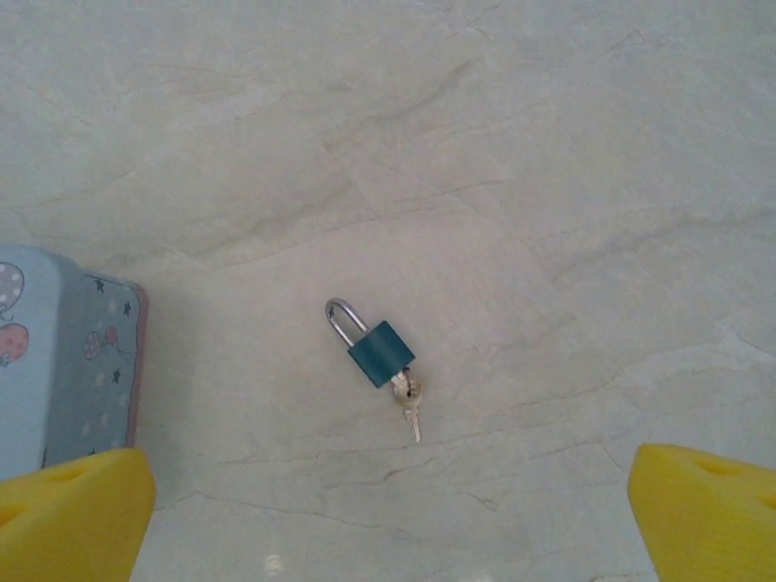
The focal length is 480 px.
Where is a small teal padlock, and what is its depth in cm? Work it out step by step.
Pixel: (381, 354)
Edges: (336, 298), (397, 373)
Apparent size = √((397 - 336)² + (373 - 298)²) = 97 px
True size ≈ 4.9 cm
Depth = focal length × true size / apparent size = 480 × 4.9 / 97 = 24.2 cm
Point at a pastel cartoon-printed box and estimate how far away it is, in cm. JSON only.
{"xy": [70, 320], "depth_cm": 16.9}
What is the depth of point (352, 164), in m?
0.252
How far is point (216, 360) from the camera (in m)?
0.237
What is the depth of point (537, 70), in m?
0.265
